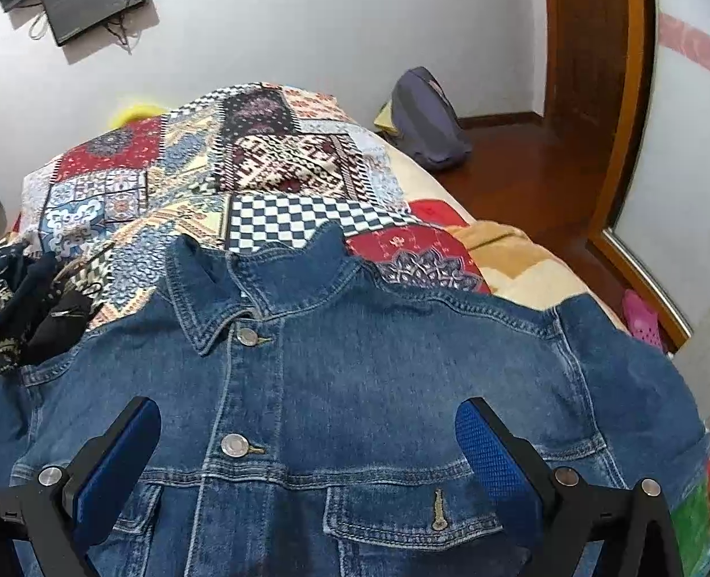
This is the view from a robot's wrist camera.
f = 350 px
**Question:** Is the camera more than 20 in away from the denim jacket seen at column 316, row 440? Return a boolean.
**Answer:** false

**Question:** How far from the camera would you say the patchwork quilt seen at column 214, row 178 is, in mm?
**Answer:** 499

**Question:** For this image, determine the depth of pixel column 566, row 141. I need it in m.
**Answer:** 1.613

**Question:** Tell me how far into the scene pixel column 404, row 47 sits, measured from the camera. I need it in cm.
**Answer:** 133.8

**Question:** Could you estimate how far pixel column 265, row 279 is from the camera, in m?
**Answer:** 0.318

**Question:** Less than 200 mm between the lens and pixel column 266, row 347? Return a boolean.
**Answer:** false

